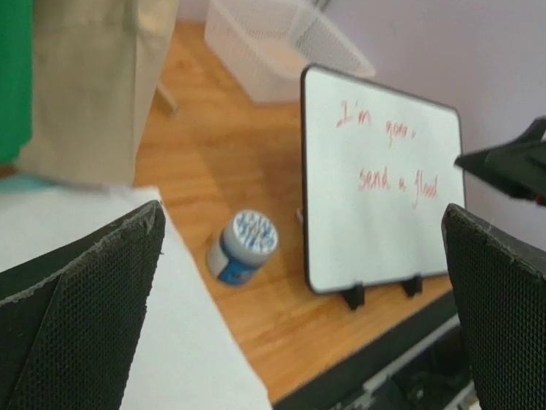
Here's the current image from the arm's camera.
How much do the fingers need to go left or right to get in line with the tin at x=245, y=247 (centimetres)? 7 centimetres left
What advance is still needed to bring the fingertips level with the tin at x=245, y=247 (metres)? 0.18 metres
